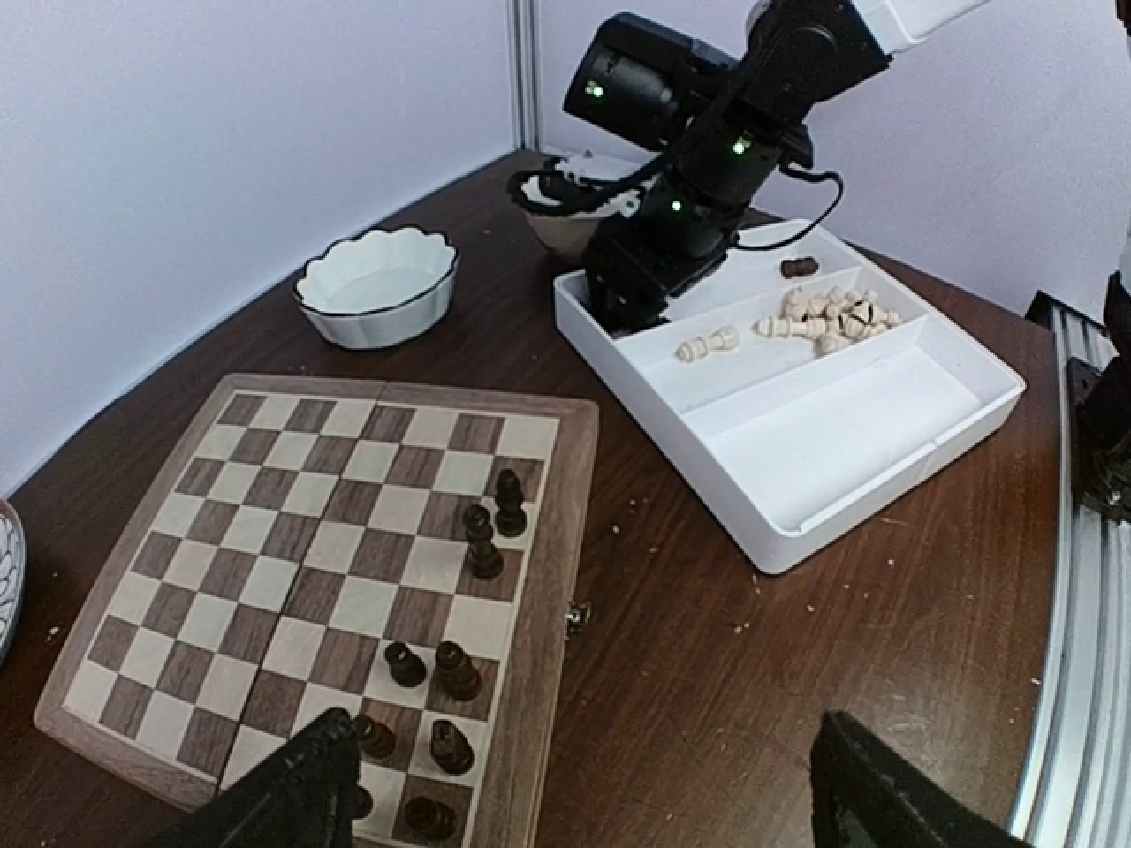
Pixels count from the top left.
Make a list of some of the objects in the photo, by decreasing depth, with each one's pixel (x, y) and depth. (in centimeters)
1. dark brown chess piece: [790, 269]; 51.1 cm
2. white scalloped bowl: [380, 288]; 49.8 cm
3. white divided tray: [790, 447]; 37.4 cm
4. dark brown chess piece: [511, 522]; 30.5 cm
5. wooden chessboard: [297, 553]; 29.6 cm
6. dark brown chess piece: [483, 559]; 28.2 cm
7. dark brown chess piece: [407, 668]; 24.4 cm
8. dark brown chess piece: [458, 677]; 23.8 cm
9. dark brown chess piece: [449, 748]; 21.0 cm
10. dark brown chess piece: [430, 820]; 20.3 cm

